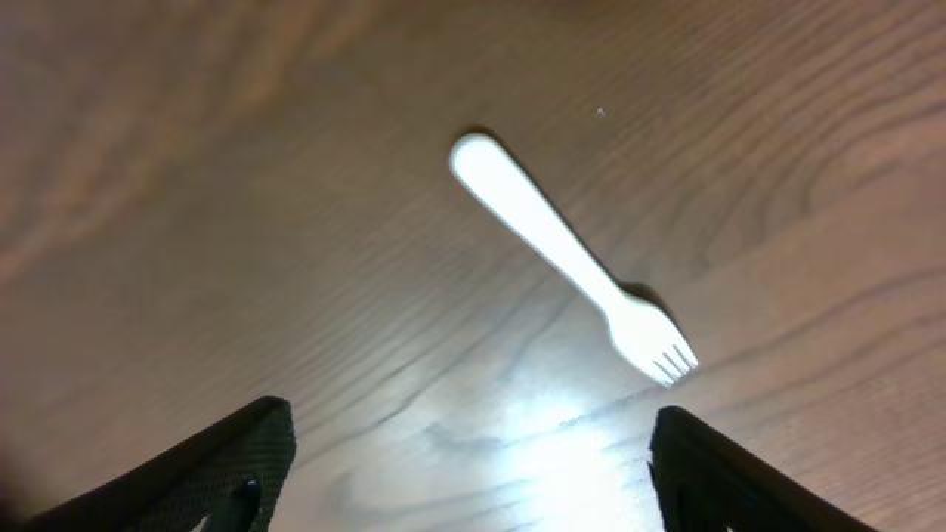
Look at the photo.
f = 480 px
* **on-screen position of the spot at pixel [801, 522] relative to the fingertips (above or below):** below
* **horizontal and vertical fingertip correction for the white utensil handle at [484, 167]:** right: 1 centimetre / up: 2 centimetres
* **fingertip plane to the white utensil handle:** 14 centimetres
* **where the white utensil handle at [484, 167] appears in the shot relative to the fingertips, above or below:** above
